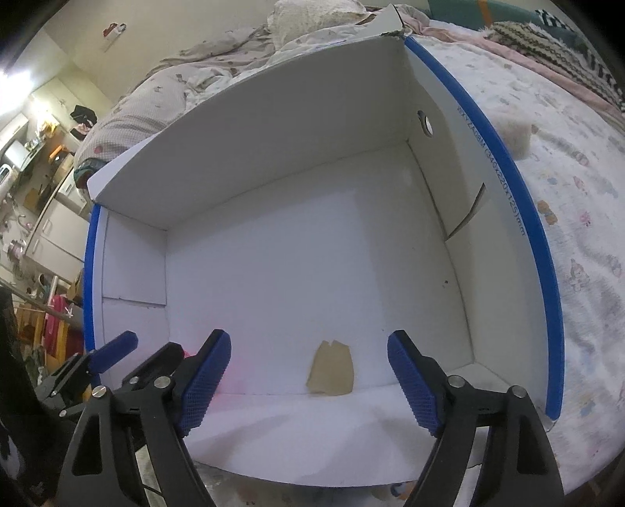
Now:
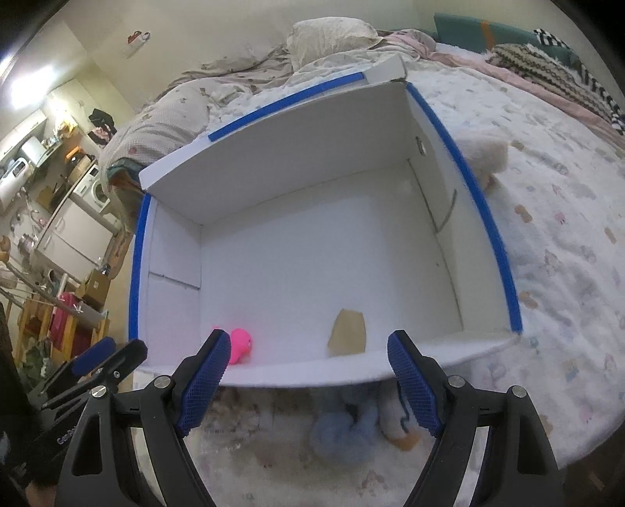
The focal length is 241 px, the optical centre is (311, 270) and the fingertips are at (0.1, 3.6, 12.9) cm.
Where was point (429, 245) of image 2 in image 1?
[436, 255]
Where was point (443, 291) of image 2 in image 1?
[453, 316]
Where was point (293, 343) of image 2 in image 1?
[267, 376]
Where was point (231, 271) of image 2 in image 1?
[196, 286]
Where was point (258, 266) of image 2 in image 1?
[224, 281]
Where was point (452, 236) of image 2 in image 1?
[469, 239]
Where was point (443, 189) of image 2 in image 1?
[460, 174]
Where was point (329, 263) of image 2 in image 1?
[307, 278]
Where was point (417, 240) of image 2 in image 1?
[421, 248]
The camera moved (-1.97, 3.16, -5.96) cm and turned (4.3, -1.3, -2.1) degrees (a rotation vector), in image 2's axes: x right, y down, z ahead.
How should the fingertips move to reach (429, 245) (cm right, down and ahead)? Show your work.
Same point in image 1: (436, 255)
Lens distortion: noticeable, but triangulation still works here
Corrected for the turn = (436, 255) rotated by (-4.3, 1.3, 2.1) degrees = (443, 278)
Shift in y = 278 - 245 = 33 px
Pixels from centre = 278 - 270 = 8 px
Depth = (focal length * move down - pixels from centre * move ahead) / shift = (241 * 3.16 - 8 * (-5.96)) / 33 = (761.56 - (-47.68)) / 33 = 809.24 / 33 = 24.5 cm
Right of the camera: about 13.2 cm
Down from the camera: about -2.8 cm
Offset = (right, down, depth) - fingertips = (13.2, -2.8, 24.5) - (0.1, 3.6, 12.9) = (13.1, -6.4, 11.6) cm
Between the fingers? no
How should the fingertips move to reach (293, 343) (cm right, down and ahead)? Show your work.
Same point in image 1: (267, 376)
Lens distortion: too large to triangulate
Estimated depth: about 25.7 cm
Right of the camera: about -2.0 cm
Down from the camera: about 8.1 cm
Offset = (right, down, depth) - fingertips = (-2.0, 8.1, 25.7) - (0.1, 3.6, 12.9) = (-2.1, 4.5, 12.8) cm
Between the fingers? no
